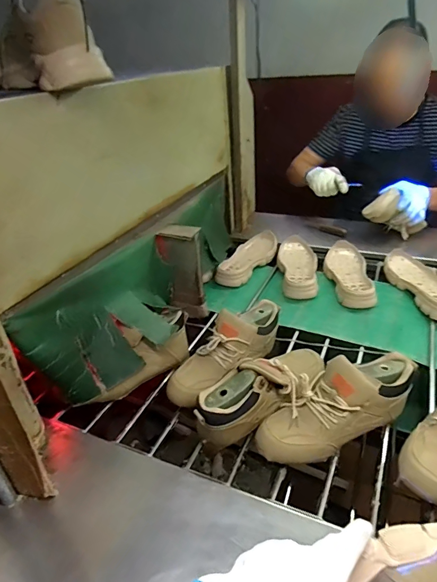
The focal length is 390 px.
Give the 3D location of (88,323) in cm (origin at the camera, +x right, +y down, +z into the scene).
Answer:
(-23.8, 6.0, 71.9)

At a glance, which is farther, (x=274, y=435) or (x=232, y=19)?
(x=232, y=19)

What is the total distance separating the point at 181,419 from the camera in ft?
3.123

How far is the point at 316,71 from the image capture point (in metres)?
1.233

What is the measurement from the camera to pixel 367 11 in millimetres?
1115

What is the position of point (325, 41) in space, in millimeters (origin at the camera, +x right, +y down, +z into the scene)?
(315, -732, 1155)

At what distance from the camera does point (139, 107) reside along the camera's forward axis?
30.72 inches

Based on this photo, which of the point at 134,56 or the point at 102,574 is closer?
the point at 102,574

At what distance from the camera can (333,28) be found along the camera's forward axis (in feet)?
3.701

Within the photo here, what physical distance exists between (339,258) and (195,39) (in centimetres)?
67.0

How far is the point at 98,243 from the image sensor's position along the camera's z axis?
720 millimetres

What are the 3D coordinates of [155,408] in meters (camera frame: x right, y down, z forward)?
(-0.156, 0.292, 0.974)

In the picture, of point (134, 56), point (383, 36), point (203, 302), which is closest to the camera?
point (134, 56)

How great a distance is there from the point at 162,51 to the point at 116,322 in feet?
1.933

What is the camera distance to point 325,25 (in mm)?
1108

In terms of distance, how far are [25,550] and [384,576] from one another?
1.457 feet

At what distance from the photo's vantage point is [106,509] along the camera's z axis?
1.855ft

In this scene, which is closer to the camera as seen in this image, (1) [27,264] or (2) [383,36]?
(1) [27,264]

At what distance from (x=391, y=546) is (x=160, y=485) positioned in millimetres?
318

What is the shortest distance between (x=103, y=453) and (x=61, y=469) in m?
0.064

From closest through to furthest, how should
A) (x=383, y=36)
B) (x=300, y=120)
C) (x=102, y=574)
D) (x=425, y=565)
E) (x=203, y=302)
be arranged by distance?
(x=425, y=565)
(x=102, y=574)
(x=203, y=302)
(x=383, y=36)
(x=300, y=120)

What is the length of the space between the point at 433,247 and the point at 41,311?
1338mm

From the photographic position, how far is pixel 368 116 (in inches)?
53.87
